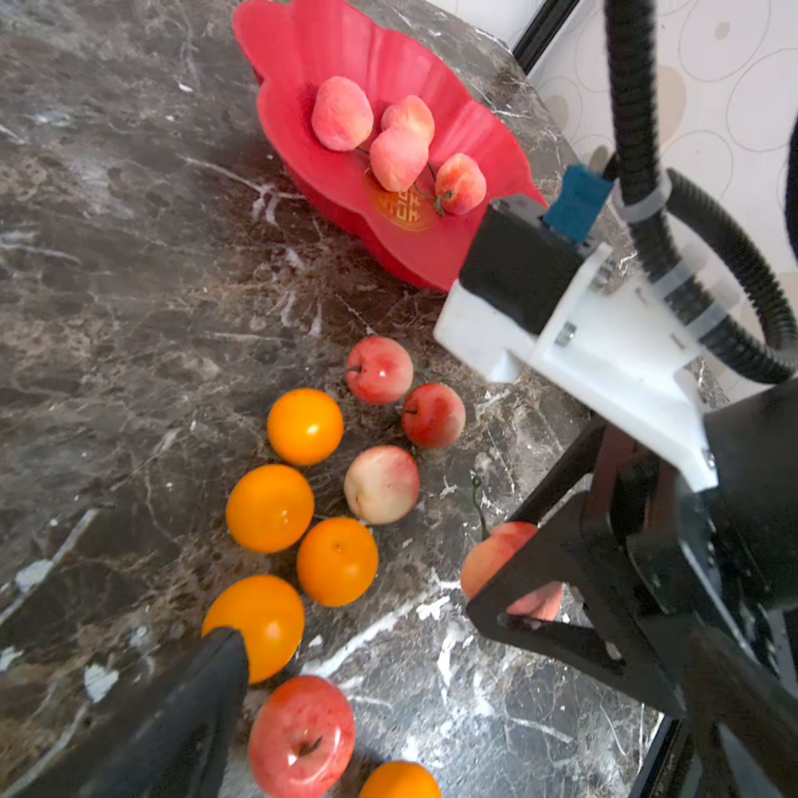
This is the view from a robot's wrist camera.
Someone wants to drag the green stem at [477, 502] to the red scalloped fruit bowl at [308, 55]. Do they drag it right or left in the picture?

Left

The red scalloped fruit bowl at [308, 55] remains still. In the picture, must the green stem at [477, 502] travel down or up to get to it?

Up

